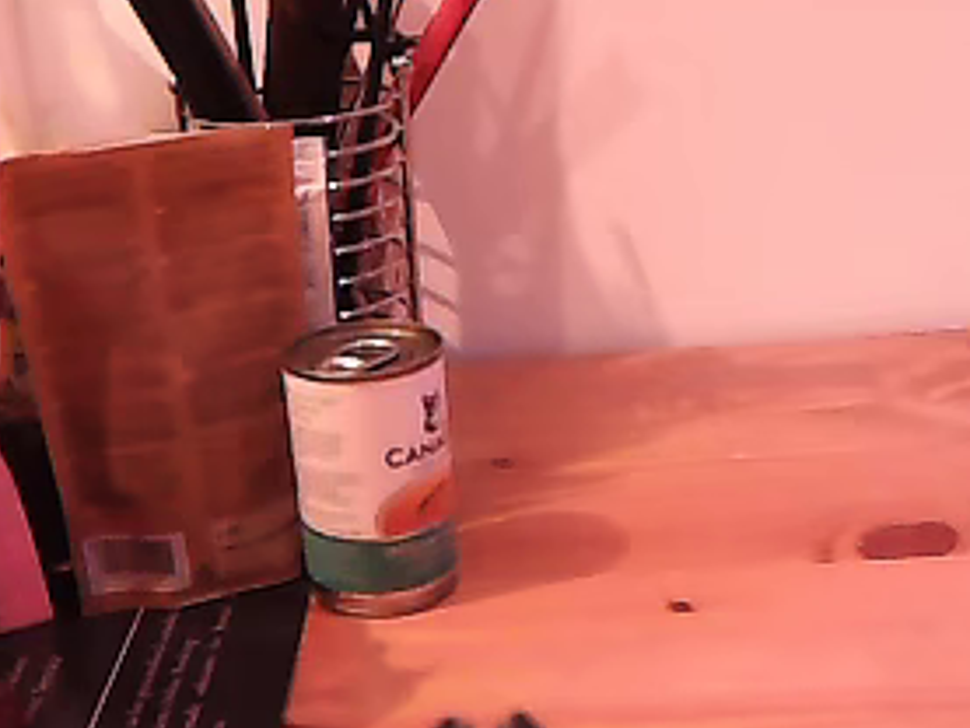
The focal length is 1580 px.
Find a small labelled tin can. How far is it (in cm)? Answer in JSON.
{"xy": [362, 383], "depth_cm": 48.3}
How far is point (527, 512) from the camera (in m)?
0.614
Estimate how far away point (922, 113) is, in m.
0.696
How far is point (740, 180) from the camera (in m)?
0.713
